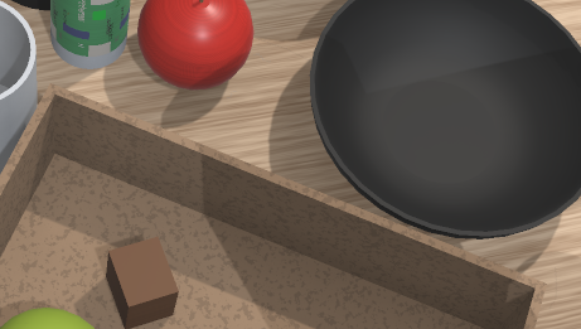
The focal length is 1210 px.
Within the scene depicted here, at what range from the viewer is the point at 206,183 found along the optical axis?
2.323 feet

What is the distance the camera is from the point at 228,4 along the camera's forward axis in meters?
0.743

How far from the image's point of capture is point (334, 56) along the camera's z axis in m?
0.784

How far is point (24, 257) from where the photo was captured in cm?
70.9

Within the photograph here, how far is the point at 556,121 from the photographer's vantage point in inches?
31.51

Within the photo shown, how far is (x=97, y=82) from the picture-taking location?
0.776m

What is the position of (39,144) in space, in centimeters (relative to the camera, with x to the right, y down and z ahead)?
(-14.4, -1.2, 69.2)

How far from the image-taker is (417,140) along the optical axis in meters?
0.793

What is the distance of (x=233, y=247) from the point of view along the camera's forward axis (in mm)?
736

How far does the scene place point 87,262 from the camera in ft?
2.345
